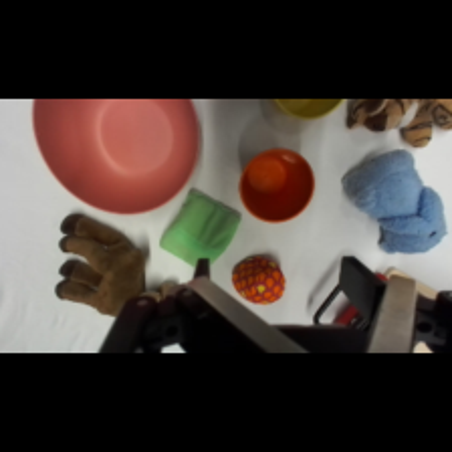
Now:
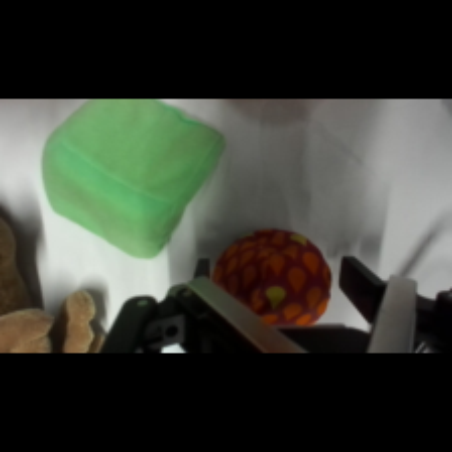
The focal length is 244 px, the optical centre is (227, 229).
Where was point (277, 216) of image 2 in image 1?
[263, 250]
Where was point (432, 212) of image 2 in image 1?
[336, 250]
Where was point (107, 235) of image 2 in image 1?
[187, 259]
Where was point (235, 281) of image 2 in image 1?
[243, 281]
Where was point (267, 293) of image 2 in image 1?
[257, 287]
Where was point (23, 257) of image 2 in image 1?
[138, 265]
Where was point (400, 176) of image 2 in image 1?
[321, 234]
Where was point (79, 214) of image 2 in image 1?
[175, 250]
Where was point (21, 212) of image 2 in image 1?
[140, 245]
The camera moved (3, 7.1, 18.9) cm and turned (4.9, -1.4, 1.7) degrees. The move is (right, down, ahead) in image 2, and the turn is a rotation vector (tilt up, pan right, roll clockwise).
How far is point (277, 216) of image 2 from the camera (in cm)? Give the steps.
Same point in image 1: (263, 250)
Lens distortion: small
Without the rotation = (263, 250) rotated by (-4.9, 1.4, -1.7) degrees = (270, 270)
Shift in y = 270 - 216 = 54 px
Pixels from centre = 270 - 229 = 41 px
Depth = (focal length · move down - pixels from centre · move ahead) / shift = (244 · 7.1 - 41 · 18.9) / 54 = (1732.4 - 774.9) / 54 = 957.5 / 54 = 17.7 cm
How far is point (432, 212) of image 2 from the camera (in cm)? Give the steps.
Same point in image 1: (336, 250)
Lens distortion: small
Without the rotation = (336, 250) rotated by (-4.9, 1.4, -1.7) degrees = (345, 268)
Shift in x = 345 - 432 = -87 px
Pixels from centre = 345 - 227 = 118 px
Depth = (focal length · move right - pixels from centre · move ahead) / shift = (244 · 3 - 118 · 18.9) / (-87) = (732 - 2230.2) / (-87) = -1498.2 / (-87) = 17.2 cm
